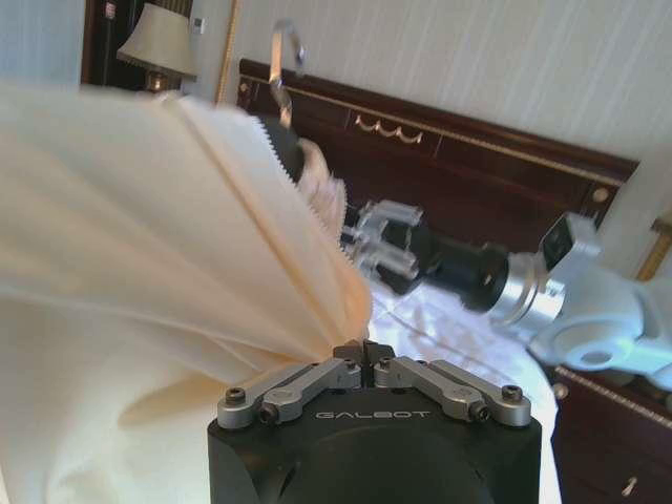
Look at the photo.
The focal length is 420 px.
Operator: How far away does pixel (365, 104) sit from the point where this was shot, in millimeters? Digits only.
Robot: 1961
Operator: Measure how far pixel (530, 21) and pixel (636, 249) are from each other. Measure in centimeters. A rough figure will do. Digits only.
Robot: 98
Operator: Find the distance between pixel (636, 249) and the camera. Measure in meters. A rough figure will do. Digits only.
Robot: 1.54
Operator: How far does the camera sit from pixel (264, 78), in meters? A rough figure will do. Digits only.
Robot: 2.23
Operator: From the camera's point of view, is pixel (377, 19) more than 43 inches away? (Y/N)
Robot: Y
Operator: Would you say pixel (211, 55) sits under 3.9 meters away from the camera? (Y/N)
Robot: Y
